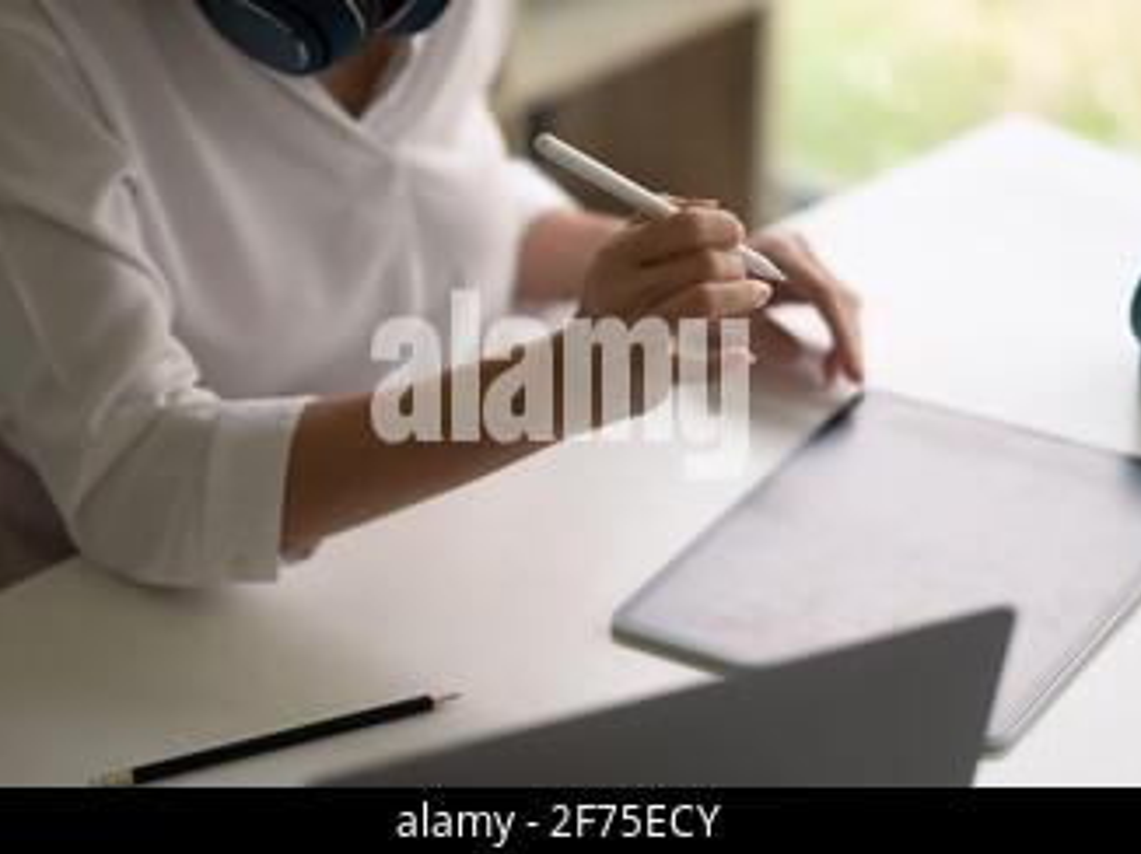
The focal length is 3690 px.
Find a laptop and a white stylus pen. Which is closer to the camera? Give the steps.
Laptop: pixel (764, 729), depth ≈ 134.4 cm
White stylus pen: pixel (635, 197), depth ≈ 159.9 cm
Compare the depths: 134.4 < 159.9
Closer: laptop
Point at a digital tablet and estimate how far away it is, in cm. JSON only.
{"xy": [925, 547], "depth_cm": 163.8}
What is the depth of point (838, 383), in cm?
177.4
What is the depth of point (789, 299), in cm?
179.4
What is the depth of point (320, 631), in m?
1.593
